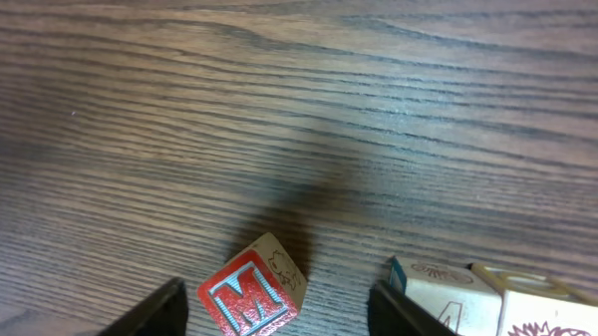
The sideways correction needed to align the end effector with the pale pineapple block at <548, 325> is 86 mm to the right.
